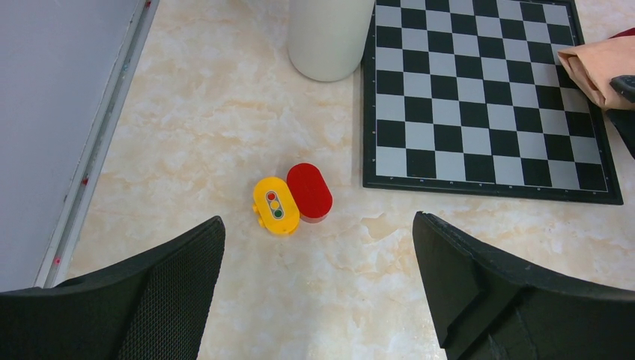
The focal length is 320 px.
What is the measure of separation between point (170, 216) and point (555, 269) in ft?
1.466

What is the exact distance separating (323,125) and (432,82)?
0.151m

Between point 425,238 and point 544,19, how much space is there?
50.1 centimetres

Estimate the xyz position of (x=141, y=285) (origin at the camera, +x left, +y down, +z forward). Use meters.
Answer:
(0.045, 0.026, 0.079)

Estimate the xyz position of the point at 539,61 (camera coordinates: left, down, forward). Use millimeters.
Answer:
(-297, -162, 439)

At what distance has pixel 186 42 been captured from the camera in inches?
16.87

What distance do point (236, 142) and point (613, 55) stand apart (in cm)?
47.2

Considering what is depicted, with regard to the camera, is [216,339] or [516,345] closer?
[516,345]

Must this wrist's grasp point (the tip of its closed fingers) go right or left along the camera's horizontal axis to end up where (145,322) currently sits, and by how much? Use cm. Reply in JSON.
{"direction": "left", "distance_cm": 4.5}

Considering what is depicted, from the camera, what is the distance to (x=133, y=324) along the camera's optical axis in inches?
2.99

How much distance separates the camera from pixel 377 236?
0.370m

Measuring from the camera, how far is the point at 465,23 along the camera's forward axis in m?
0.448

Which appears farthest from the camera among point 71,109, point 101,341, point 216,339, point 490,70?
point 490,70

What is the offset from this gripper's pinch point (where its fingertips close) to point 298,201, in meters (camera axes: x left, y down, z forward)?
(0.026, 0.003, 0.195)

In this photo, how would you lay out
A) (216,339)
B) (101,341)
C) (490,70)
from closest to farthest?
(101,341)
(216,339)
(490,70)

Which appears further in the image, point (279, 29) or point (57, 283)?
point (279, 29)

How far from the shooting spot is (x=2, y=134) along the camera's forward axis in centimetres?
30.2

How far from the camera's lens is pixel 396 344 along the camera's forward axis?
13.27 inches

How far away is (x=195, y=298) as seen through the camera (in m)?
0.113

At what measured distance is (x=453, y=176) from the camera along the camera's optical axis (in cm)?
37.7

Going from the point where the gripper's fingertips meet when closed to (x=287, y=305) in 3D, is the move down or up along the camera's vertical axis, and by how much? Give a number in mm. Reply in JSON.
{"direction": "down", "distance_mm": 113}

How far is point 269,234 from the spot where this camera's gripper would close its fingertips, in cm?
22.4

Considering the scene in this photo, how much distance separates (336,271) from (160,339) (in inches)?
10.96

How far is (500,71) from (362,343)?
38.1 cm

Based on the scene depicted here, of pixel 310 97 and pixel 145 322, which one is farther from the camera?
pixel 310 97

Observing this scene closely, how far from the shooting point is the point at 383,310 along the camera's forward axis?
34.7 centimetres

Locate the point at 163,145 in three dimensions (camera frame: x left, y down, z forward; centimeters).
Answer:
(18.9, -4.1, 38.3)
